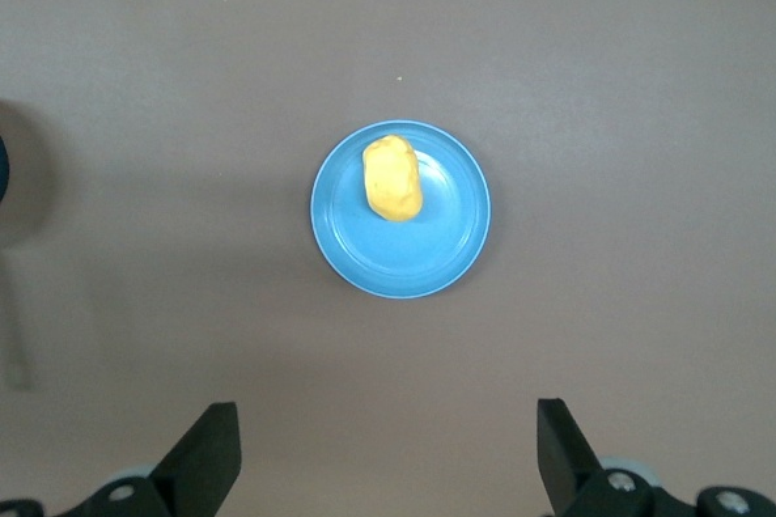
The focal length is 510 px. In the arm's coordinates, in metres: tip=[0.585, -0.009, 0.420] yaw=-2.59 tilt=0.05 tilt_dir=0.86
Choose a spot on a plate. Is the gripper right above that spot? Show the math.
Plate: pixel (444, 234)
Going straight down, the gripper lands at: (426, 229)
Error right in the picture ≈ 0.020 m
Error up in the picture ≈ -0.006 m
Picture right, in the arm's axes = (cos(yaw), sin(yaw)) = (cos(-2.59), sin(-2.59)) = (-0.852, -0.524)
Picture up, in the arm's axes = (-sin(yaw), cos(yaw)) = (0.524, -0.852)
Move = error right × picture right + error up × picture up = 0.020 × (-0.852, -0.524) + (-0.006) × (0.524, -0.852) = (-0.020, -0.005) m
Target = tip + move = (0.585, -0.009) + (-0.020, -0.005) = (0.565, -0.014) m
Distance to move = √((-0.020)² + (-0.005)²) = 0.021 m
Lined up (within 0.02 m)? 0.021 ≥ 0.02, so no
